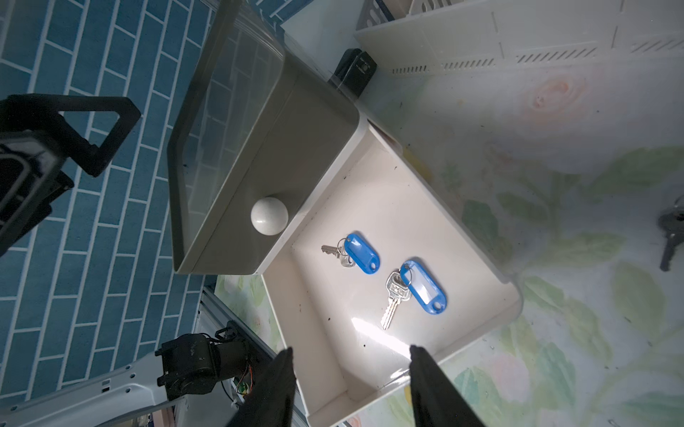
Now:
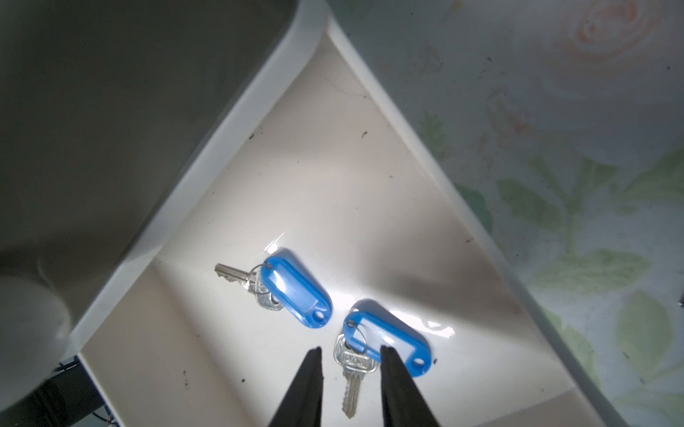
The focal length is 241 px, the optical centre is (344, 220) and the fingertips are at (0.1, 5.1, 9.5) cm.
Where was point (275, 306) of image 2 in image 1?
[350, 265]
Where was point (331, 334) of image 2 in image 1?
[380, 275]
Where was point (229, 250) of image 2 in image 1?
[329, 236]
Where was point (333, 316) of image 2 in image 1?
[381, 266]
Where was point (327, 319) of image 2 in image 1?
[377, 267]
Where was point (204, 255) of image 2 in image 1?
[315, 241]
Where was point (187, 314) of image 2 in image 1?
[303, 278]
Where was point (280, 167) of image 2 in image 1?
[357, 190]
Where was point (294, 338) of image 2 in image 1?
[360, 283]
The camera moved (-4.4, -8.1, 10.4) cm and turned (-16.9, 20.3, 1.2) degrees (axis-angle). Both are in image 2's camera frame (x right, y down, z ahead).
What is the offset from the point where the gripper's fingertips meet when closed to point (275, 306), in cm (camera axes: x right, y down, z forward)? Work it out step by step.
Match in image 1: (350, 265)
Lens distortion: small
Corrected for the turn = (350, 265) rotated by (16.9, -20.3, -1.2) degrees = (262, 194)
Parallax in y = 194 - 306 = -112 px
Pixels from centre = 194 - 220 = -26 px
Depth = (focal length * move down - pixels from centre * move ahead) / parallax = (241 * (-8.1) - (-26) * 10.4) / (-112) = (-1952.1 - (-270.4)) / (-112) = -1681.7 / (-112) = 15.0 cm
Right of the camera ≈ -4.3 cm
Down from the camera ≈ 5.0 cm
Offset = (right, down, depth) - fingertips = (-4.3, 5.0, 15.0) - (0.1, 5.1, 9.5) = (-4.4, -0.1, 5.5) cm
Between the fingers? no
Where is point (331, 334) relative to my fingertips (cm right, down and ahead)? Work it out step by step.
Match in image 1: (380, 275)
Lens distortion: small
Corrected for the turn = (380, 275) rotated by (16.9, -20.3, -1.2) degrees = (294, 203)
Parallax in y = 203 - 334 = -131 px
Pixels from centre = 203 - 220 = -17 px
Depth = (focal length * move down - pixels from centre * move ahead) / parallax = (241 * (-8.1) - (-17) * 10.4) / (-131) = (-1952.1 - (-176.8)) / (-131) = -1775.3 / (-131) = 13.6 cm
Right of the camera ≈ -0.7 cm
Down from the camera ≈ 5.9 cm
Offset = (right, down, depth) - fingertips = (-0.7, 5.9, 13.6) - (0.1, 5.1, 9.5) = (-0.8, 0.8, 4.1) cm
Between the fingers? no
